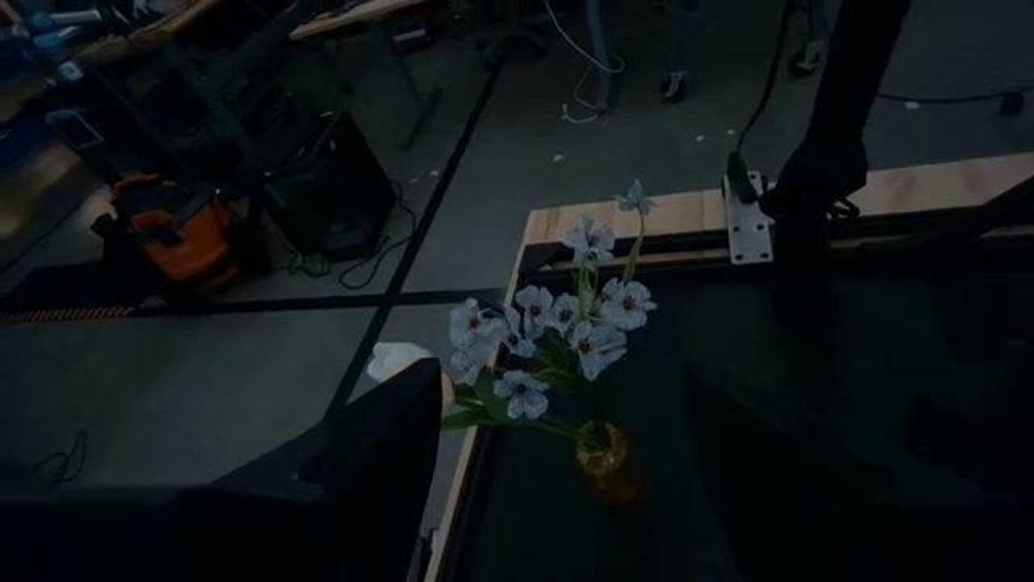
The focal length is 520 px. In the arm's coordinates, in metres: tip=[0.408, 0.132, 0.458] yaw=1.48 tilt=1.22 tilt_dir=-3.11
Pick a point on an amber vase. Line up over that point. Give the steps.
Amber vase: at (608, 469)
Where the gripper would land: below the image
Gap right in the image ≈ -0.043 m
Gap up in the image ≈ 0.189 m
Image right, in the arm's axes = (cos(yaw), sin(yaw)) = (cos(1.48), sin(1.48)) = (0.091, 0.996)
Image up, in the arm's axes = (-sin(yaw), cos(yaw)) = (-0.996, 0.091)
Move = gap right × image right + gap up × image up = -0.043 × (0.091, 0.996) + 0.189 × (-0.996, 0.091) = (-0.192, -0.026) m
New position = tip + move = (0.408, 0.132) + (-0.192, -0.026) = (0.216, 0.106) m
Distance to move = √((-0.192)² + (-0.026)²) = 0.194 m
Lined up already (within 0.02 m)? 0.194 ≥ 0.02, so no
